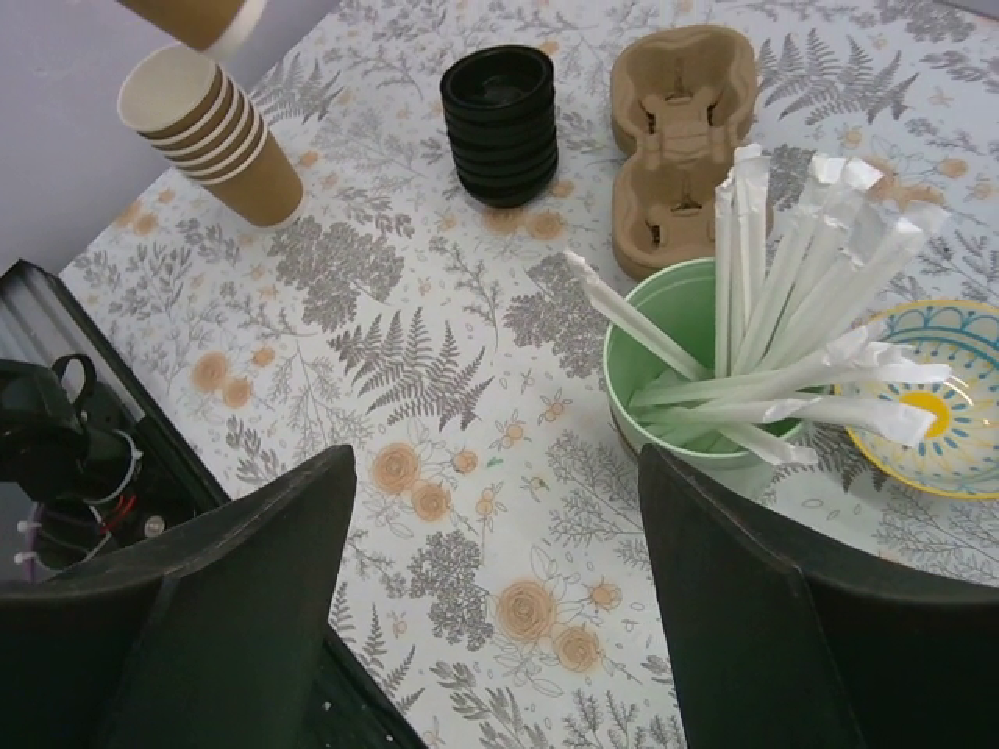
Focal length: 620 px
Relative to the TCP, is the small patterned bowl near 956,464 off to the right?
Yes

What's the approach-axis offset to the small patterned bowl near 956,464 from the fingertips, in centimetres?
11.9 cm

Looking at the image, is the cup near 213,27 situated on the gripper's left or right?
Left

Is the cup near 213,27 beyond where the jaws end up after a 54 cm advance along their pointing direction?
No

